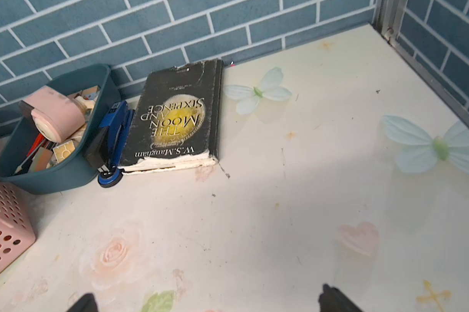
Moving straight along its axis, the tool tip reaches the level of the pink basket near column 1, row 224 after 19 cm.
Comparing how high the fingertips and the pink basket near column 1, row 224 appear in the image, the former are lower.
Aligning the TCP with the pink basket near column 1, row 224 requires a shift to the left.
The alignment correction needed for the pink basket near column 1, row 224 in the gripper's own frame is 26 cm to the left and 13 cm down.
